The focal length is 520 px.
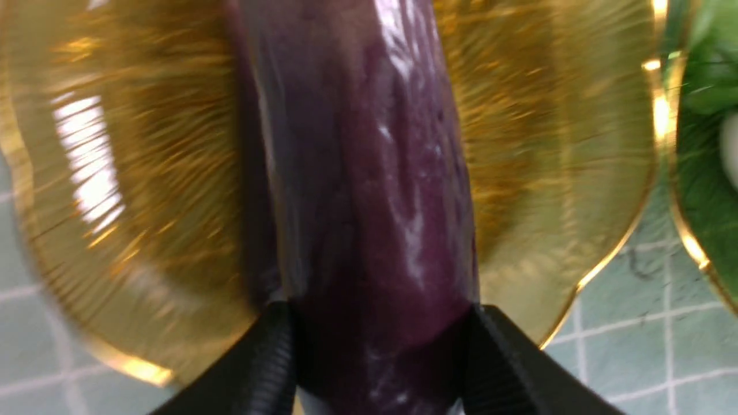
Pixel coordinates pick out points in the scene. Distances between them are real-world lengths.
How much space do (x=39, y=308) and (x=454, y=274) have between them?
8.12 inches

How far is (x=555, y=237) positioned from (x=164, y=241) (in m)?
0.17

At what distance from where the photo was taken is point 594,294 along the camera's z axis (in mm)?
259

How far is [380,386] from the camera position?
0.312 feet

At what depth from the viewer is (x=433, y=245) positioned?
0.09m

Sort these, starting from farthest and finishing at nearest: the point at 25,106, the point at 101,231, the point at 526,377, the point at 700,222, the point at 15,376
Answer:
the point at 700,222, the point at 15,376, the point at 101,231, the point at 25,106, the point at 526,377

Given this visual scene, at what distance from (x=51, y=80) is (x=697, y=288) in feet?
1.00

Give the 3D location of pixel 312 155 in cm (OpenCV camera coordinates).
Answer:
(-1.0, -1.0, 9.0)

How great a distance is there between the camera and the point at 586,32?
0.723ft

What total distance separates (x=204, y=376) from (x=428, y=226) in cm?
4.5

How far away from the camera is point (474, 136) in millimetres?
237

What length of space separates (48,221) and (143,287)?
4.4 cm

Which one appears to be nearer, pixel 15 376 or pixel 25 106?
pixel 25 106

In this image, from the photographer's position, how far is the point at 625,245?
255 mm

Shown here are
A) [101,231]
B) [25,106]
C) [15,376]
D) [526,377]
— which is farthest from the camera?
[15,376]

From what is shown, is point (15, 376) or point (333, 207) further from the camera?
point (15, 376)

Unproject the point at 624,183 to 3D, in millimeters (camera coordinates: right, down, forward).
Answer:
(106, -13, 219)

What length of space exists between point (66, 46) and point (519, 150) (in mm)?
189

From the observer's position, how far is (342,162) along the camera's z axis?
0.09 meters

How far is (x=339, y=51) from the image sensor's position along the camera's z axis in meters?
0.09

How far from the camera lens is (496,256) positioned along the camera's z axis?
245mm

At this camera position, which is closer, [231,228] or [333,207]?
[333,207]

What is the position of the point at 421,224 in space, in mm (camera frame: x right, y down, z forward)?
(9, 2, 92)
